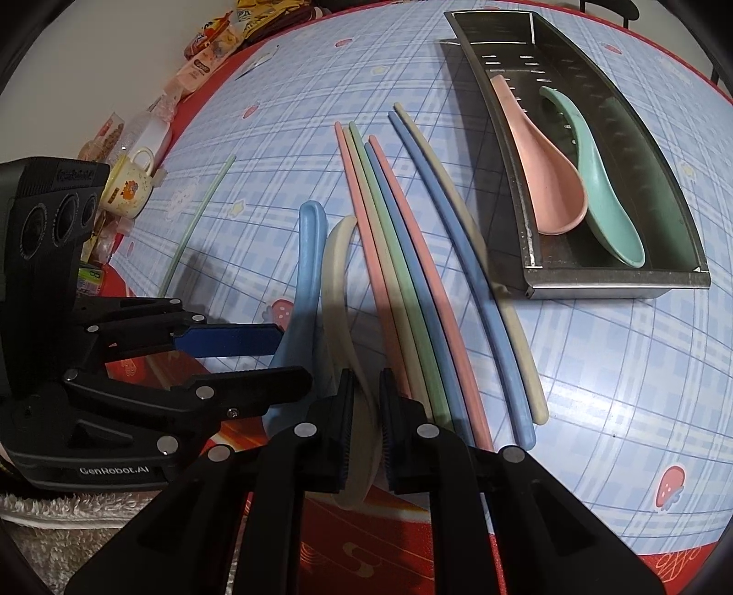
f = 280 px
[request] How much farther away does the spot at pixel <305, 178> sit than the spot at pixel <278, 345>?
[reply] about 0.035 m
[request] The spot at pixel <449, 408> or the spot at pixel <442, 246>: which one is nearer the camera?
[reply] the spot at pixel <449, 408>
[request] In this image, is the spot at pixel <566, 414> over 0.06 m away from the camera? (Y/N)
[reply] Y
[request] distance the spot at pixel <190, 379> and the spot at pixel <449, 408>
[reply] about 0.106 m
